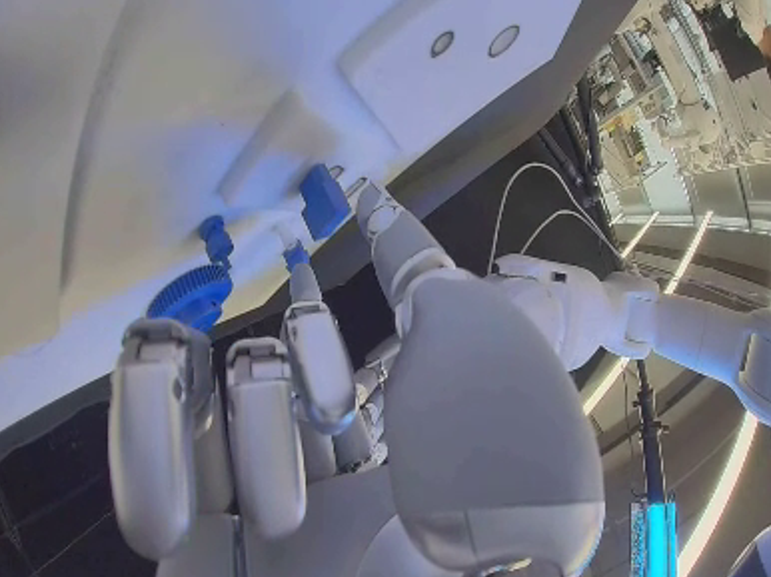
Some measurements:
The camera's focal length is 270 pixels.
[request] Not the length, the width: how wide is the short block? In centimetres, please. Leave out the unit.
[reply] 2.4
